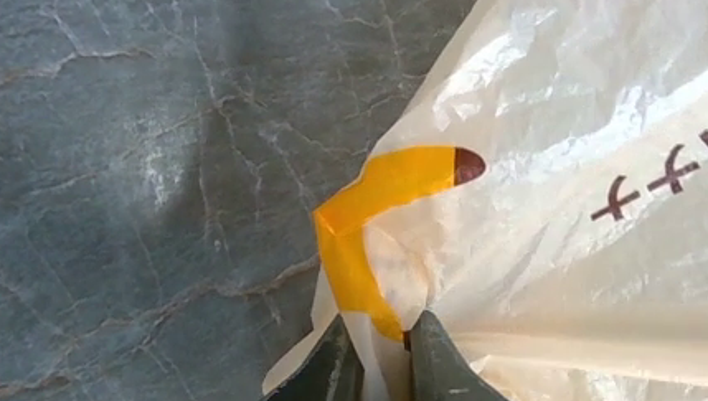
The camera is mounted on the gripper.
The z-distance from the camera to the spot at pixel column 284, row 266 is 0.161 m.
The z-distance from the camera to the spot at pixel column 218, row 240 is 0.152 m.
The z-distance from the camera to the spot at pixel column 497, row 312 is 0.140 m.
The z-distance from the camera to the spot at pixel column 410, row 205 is 0.133 m.
